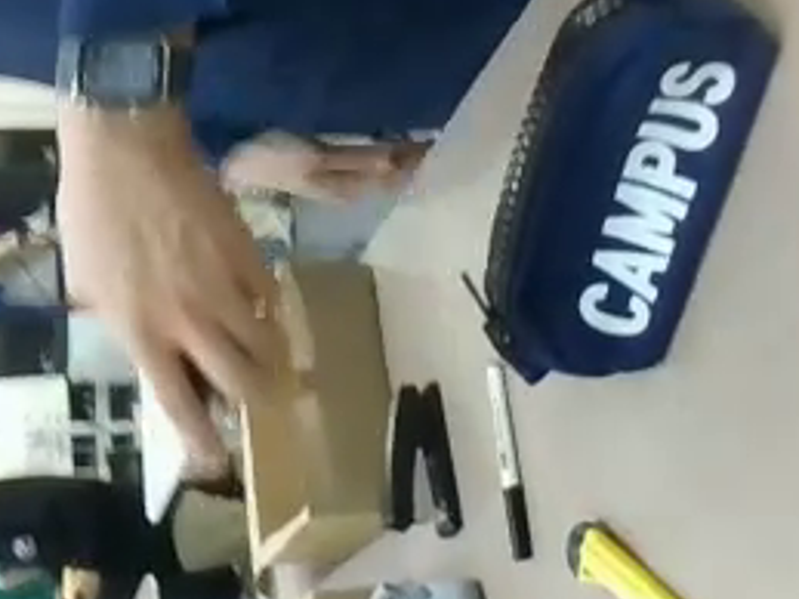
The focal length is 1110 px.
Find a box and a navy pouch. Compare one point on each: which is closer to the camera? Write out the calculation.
Box: at (319, 439), depth ≈ 92.1 cm
Navy pouch: at (661, 63), depth ≈ 47.2 cm
Depths: 47.2 < 92.1
Closer to the camera: navy pouch
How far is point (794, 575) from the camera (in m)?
0.488
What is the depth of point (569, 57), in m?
0.479
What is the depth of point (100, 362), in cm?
531.1
